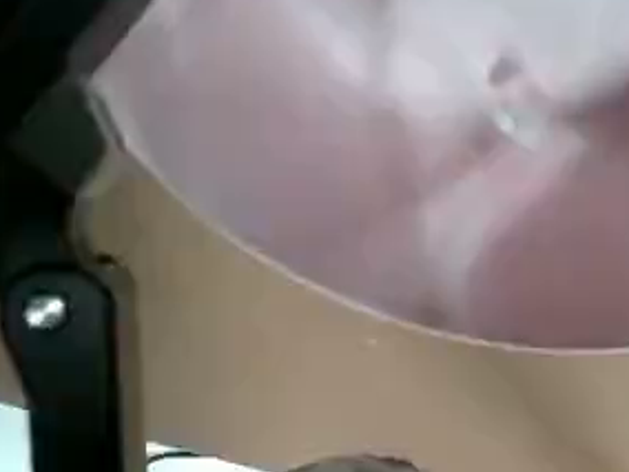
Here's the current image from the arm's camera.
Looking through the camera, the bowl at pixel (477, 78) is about 0.245 m away.
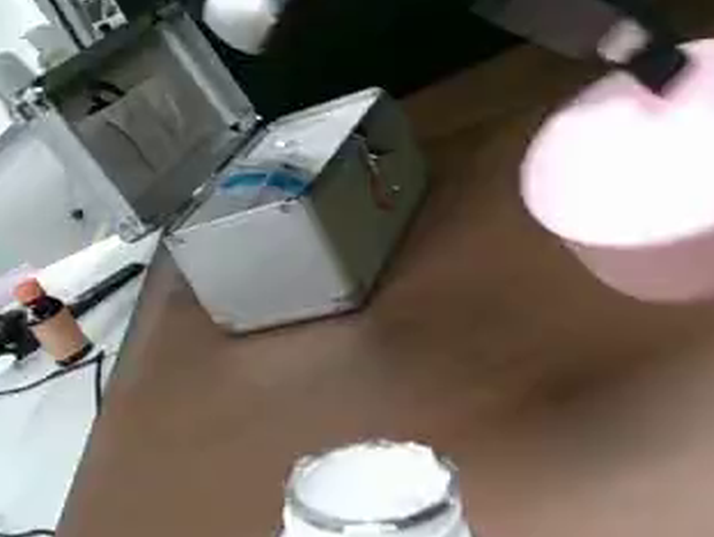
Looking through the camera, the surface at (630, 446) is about 0.500 m away.
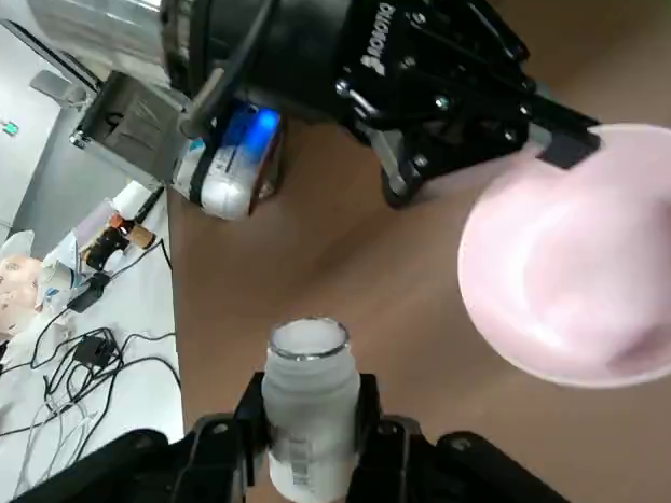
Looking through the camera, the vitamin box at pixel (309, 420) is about 0.124 m away.
